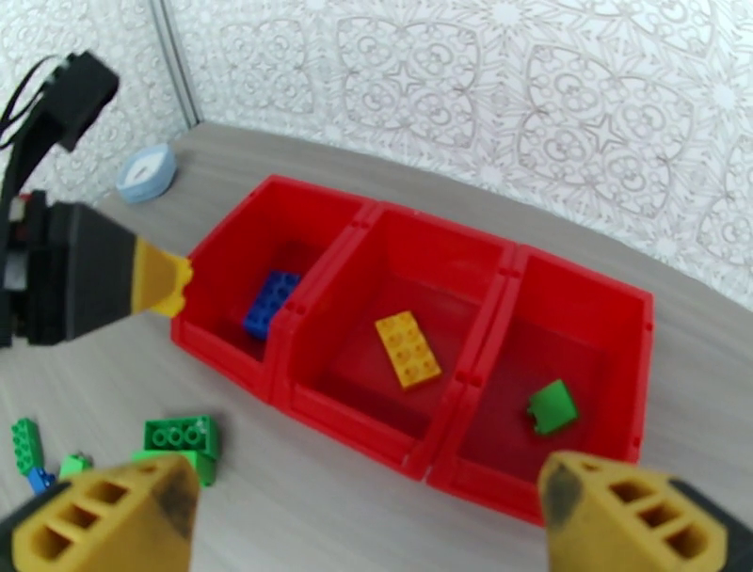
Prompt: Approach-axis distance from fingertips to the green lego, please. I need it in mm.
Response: 129 mm

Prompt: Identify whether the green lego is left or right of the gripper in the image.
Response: right

